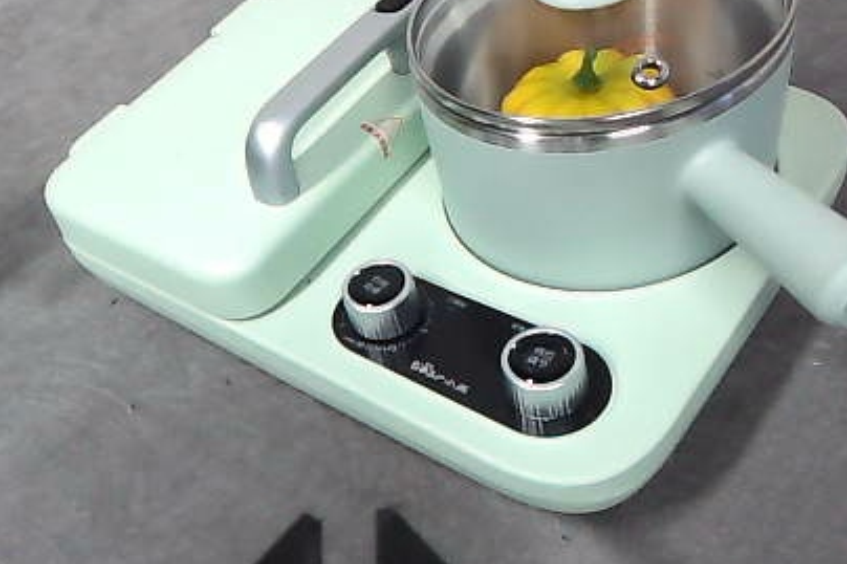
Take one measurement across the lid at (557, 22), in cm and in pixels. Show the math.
Physical span ≈ 15.2 cm
Edges: (411, 22), (791, 22)
Span in the image = 791 − 411 = 380 px
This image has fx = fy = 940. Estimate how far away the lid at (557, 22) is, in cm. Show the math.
Depth = focal length × physical span ÷ span in the image = 940 × 15.2 ÷ 380 = 37.6 cm
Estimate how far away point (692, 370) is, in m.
0.38
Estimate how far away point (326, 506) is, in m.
0.44
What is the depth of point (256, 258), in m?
0.44
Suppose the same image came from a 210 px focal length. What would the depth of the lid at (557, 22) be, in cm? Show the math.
Depth = focal length × physical span ÷ span in the image = 210 × 15.2 ÷ 380 = 8.4 cm
